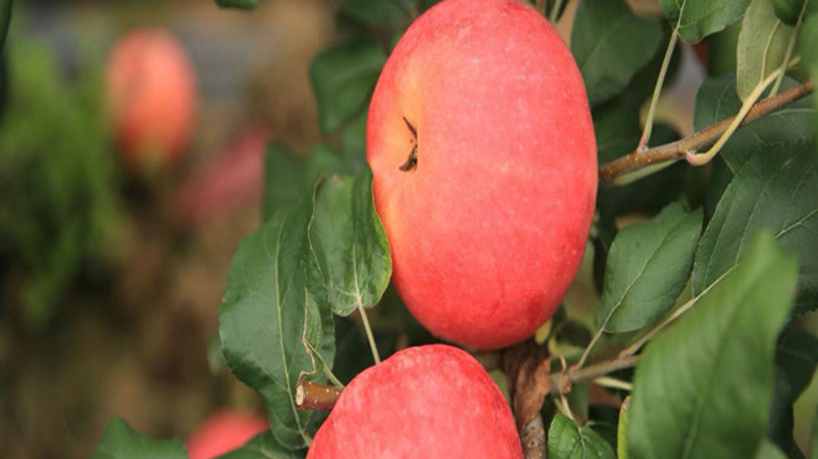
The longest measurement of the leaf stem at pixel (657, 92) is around 3.0 cm.
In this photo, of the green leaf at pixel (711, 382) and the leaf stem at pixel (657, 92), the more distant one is the leaf stem.
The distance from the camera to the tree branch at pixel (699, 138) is 35.3 cm.
